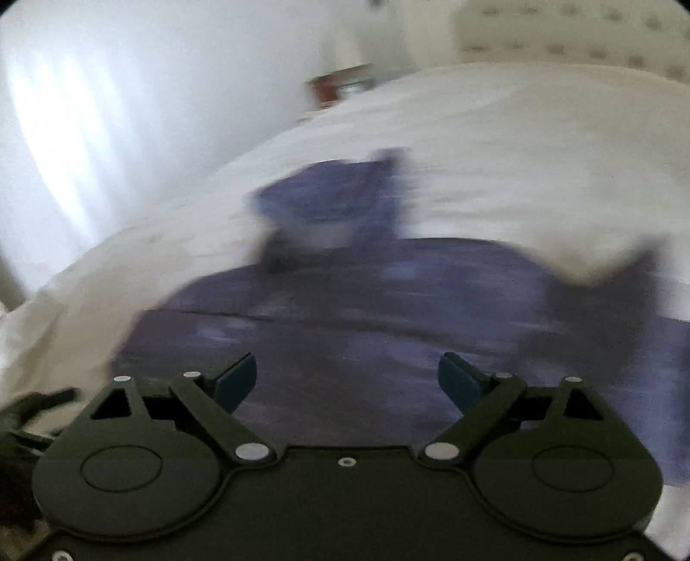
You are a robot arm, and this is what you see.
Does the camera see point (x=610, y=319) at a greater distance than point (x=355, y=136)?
no
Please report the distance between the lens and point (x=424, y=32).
1035 mm
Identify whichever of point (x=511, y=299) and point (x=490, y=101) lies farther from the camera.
point (x=490, y=101)
